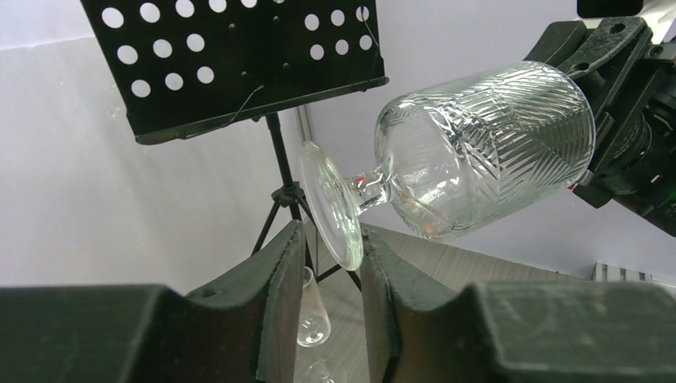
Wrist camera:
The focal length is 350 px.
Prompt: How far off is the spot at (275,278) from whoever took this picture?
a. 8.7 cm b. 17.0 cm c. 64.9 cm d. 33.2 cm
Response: a

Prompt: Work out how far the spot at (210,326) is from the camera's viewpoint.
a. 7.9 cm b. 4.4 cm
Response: b

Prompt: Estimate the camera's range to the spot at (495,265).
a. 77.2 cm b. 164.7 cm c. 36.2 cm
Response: a

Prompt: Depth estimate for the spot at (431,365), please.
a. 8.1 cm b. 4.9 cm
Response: b

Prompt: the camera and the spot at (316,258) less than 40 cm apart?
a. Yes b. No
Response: b

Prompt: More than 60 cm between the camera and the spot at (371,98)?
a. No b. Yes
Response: b

